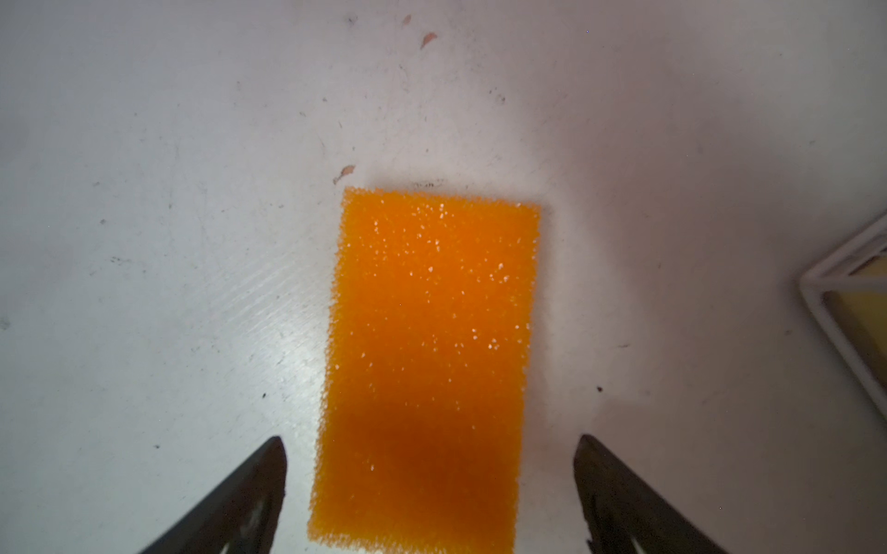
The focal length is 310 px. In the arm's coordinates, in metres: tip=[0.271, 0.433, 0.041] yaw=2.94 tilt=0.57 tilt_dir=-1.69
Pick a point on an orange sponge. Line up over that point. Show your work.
Orange sponge: at (435, 270)
Going straight down, the gripper lands at: (433, 422)
Error right in the image ≈ 0.000 m
Error up in the image ≈ 0.056 m
Image right, in the arm's axes = (cos(yaw), sin(yaw)) = (cos(2.94), sin(2.94)) = (-0.980, 0.200)
Image up, in the arm's axes = (-sin(yaw), cos(yaw)) = (-0.200, -0.980)
Move = error right * image right + error up * image up = 0.000 * (-0.980, 0.200) + 0.056 * (-0.200, -0.980) = (-0.011, -0.055) m
Target = tip + move = (0.271, 0.433) + (-0.011, -0.055) = (0.260, 0.378) m
Distance to move = sqrt((-0.011)^2 + (-0.055)^2) = 0.056 m
Lined up before the move (within 0.02 m)? 0.056 >= 0.02, so no
